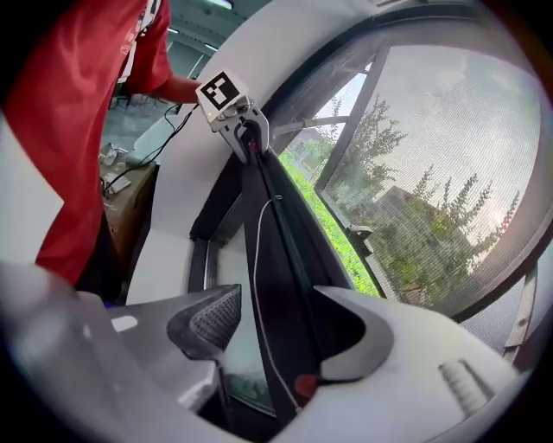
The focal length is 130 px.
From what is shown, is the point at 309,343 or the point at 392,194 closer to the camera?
the point at 309,343

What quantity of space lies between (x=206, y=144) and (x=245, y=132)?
0.495 feet

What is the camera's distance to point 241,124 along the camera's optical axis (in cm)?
24.0

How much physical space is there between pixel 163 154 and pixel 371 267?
0.814m

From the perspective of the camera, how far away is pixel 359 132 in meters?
0.411

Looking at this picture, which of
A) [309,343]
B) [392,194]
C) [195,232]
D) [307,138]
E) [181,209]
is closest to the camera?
[309,343]

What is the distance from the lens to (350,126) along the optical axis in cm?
42.4

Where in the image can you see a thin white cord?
[256, 260]

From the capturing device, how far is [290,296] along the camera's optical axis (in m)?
0.112

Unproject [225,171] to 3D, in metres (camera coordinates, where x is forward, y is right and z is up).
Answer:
(0.496, -0.192, 0.201)

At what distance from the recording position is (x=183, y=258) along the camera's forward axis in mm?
667

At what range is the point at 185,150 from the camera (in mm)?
399

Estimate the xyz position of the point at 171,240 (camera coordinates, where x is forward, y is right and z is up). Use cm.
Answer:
(67.8, -61.5, -11.1)

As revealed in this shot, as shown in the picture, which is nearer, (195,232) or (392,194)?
(392,194)

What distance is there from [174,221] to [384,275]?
94.2 cm

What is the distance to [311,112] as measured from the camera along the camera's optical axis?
15.59 inches

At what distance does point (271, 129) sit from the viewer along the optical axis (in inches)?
15.49

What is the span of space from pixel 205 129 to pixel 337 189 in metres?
0.567
